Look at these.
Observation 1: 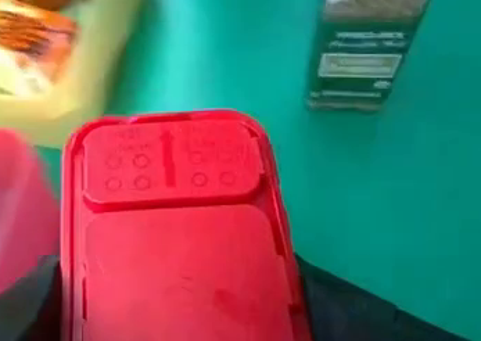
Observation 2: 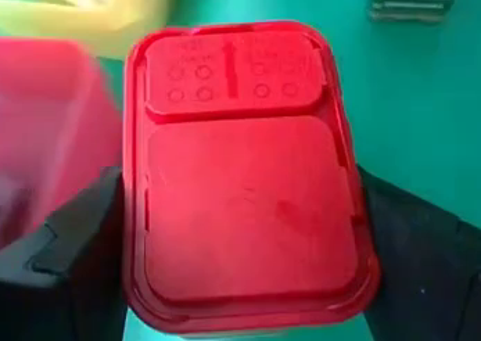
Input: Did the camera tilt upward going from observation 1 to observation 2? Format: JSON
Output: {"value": "no"}
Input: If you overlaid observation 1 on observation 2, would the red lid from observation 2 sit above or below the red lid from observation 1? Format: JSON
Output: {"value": "above"}
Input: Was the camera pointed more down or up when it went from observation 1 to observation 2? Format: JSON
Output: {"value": "down"}
